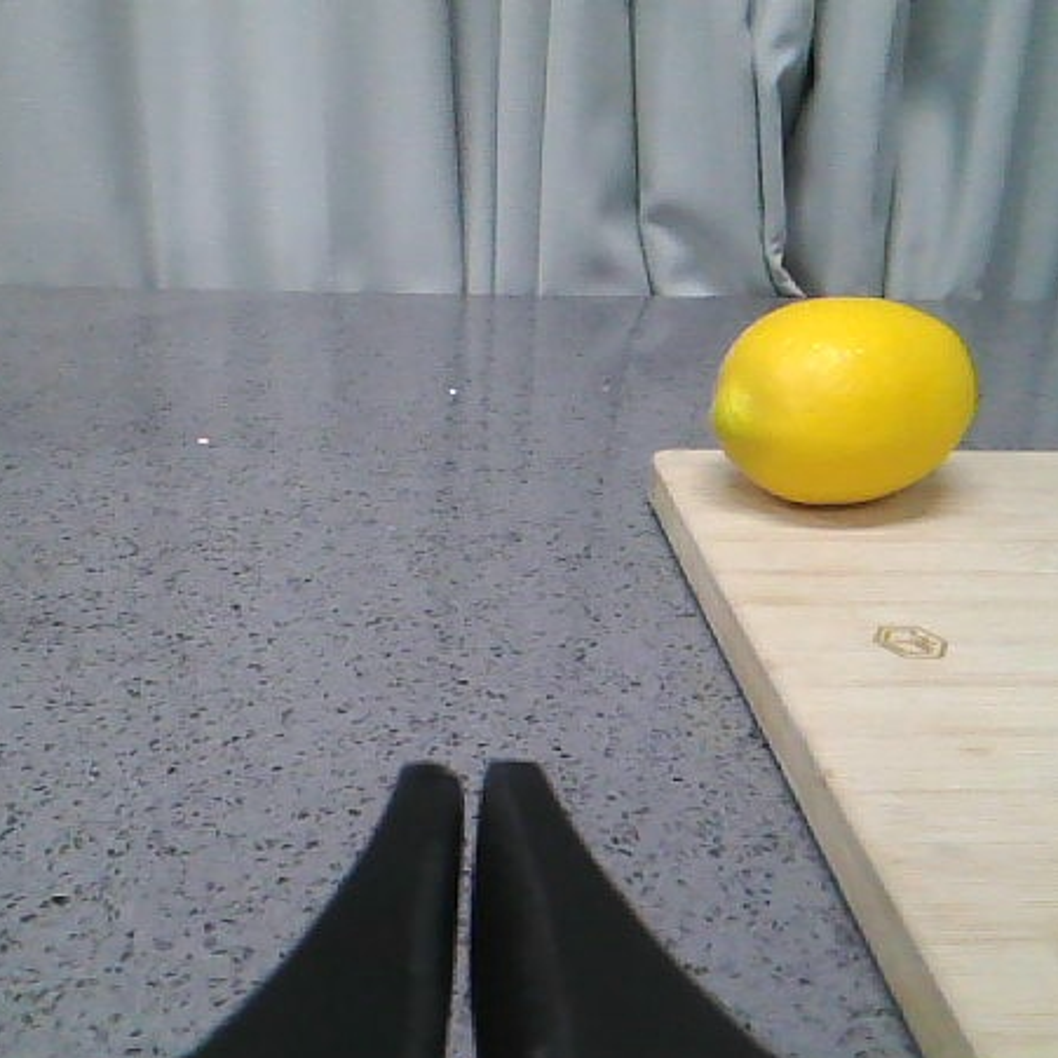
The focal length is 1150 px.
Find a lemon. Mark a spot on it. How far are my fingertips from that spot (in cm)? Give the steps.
Where the fingertips would meet: at (468, 844), depth ≈ 11.6 cm
Lemon: at (848, 397), depth ≈ 33.5 cm
Ahead = object depth − fingertip depth = 33.5 − 11.6 = 21.9 cm
Right of the fingertips ≈ 10.9 cm
Down from the fingertips ≈ -6.7 cm
Total distance = √(ahead² + right² + down²) = √(21.9² + 10.9² + (-6.7)²) = 25.4 cm
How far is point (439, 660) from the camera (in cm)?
31.3
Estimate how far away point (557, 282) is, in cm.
72.0
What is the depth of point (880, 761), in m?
0.244
